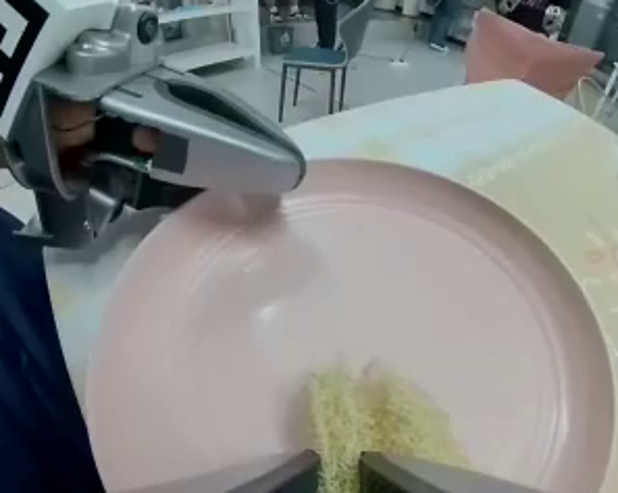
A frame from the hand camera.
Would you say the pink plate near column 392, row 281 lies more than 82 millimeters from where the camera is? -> yes
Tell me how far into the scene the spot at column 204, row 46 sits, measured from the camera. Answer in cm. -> 304 centimeters
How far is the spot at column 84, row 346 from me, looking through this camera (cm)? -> 16 centimeters
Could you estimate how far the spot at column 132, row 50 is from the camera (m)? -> 0.15 meters
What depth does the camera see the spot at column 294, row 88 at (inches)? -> 91 inches
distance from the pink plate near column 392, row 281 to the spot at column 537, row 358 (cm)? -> 10 centimeters
